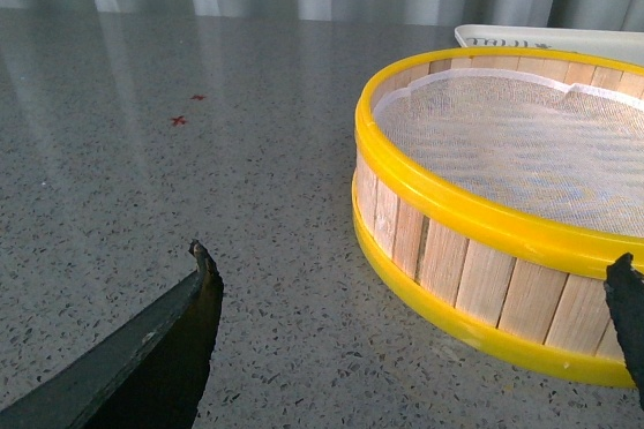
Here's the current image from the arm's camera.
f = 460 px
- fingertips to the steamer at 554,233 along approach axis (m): 0.045
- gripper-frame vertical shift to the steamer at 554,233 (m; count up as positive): -0.021
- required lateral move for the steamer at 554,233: right
